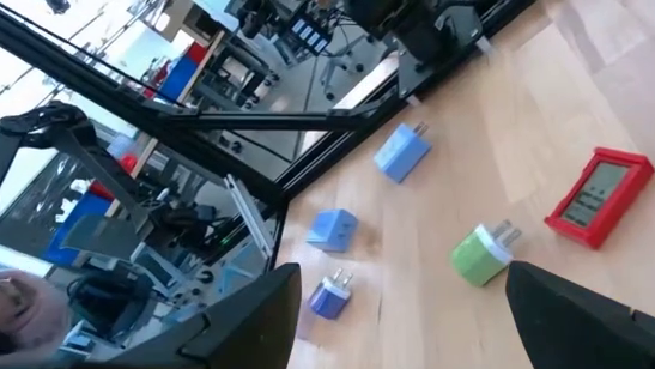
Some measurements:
Figure out whether the green charger block at (481, 256) lies left or right of the hand.
=> I'd say right.
distance gripper fingertips→the blue plug block at (399, 156)? A rough figure will do.
=> About 33cm straight-line.
Moving forward 20cm along where it's aimed, does the hand stay short of the green charger block at (481, 256)? (Y/N)
=> N
